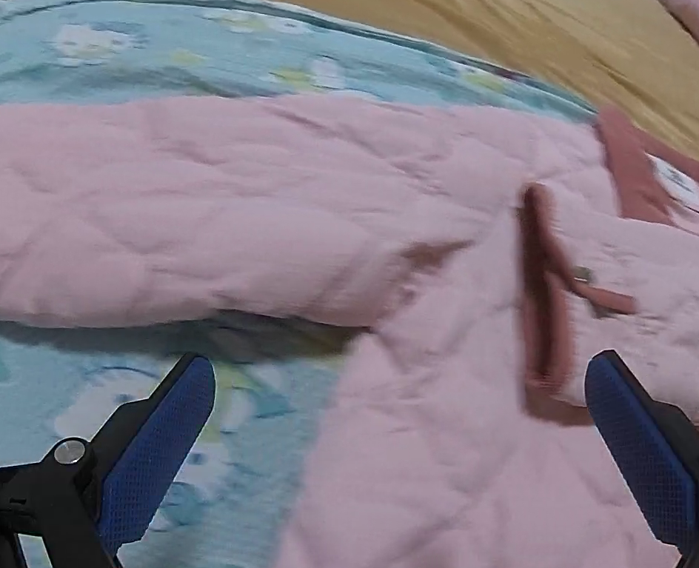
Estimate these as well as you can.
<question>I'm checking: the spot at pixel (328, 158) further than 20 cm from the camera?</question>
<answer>yes</answer>
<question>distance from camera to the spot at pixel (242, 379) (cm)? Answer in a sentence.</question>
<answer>The depth of the spot at pixel (242, 379) is 22.9 cm.</answer>
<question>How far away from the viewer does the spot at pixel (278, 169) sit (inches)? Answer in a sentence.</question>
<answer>From where the picture was taken, the spot at pixel (278, 169) is about 10.0 in away.</answer>
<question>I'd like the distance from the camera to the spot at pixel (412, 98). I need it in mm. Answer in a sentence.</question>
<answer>From the lens, the spot at pixel (412, 98) is about 386 mm away.</answer>
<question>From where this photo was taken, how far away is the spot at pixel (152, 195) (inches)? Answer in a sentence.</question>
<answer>The distance between the lens and the spot at pixel (152, 195) is 8.9 in.</answer>
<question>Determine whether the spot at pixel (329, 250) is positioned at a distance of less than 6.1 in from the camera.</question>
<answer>no</answer>
